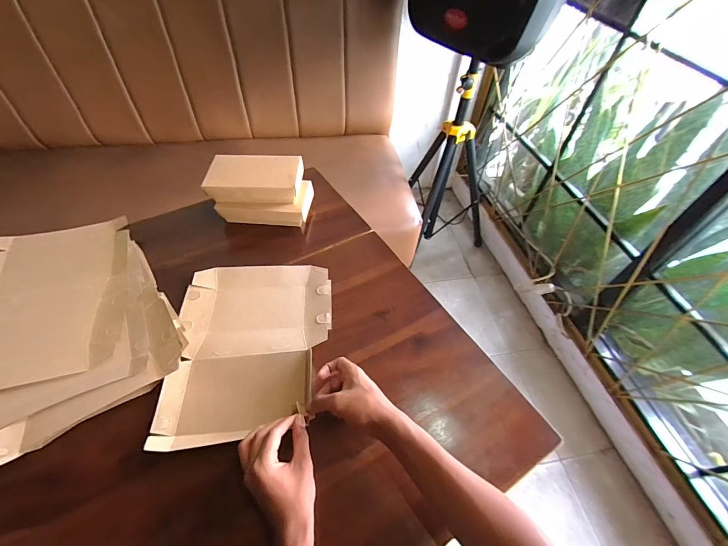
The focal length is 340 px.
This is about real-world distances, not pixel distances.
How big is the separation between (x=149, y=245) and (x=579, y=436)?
1462 millimetres

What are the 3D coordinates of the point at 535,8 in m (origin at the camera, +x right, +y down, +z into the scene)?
(0.412, -0.636, 0.818)

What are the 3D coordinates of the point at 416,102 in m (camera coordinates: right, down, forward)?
(0.262, -0.854, 1.702)

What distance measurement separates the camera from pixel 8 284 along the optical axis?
0.591 m

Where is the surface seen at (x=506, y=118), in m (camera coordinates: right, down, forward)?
(0.647, -0.705, 1.549)

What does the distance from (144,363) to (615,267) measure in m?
1.374

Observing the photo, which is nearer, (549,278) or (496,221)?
(549,278)

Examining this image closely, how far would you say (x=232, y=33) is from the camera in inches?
46.57

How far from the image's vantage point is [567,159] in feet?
4.647

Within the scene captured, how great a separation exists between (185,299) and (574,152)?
1.484 meters

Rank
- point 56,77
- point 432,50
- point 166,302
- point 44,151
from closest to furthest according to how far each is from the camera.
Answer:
point 166,302 < point 56,77 < point 44,151 < point 432,50

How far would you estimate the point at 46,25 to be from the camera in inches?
42.96

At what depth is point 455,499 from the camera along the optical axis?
37.5 cm

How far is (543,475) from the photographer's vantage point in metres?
1.128

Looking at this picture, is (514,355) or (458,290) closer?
(514,355)

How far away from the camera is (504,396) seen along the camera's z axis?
1.725 ft

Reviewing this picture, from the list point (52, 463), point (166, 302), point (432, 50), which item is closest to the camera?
point (52, 463)

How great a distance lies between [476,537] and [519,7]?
1.082 m

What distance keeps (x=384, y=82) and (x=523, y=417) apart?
4.378ft

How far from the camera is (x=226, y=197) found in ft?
2.238

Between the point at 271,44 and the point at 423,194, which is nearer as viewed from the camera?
the point at 271,44

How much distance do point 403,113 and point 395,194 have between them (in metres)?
0.717

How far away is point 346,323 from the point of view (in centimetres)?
58.3
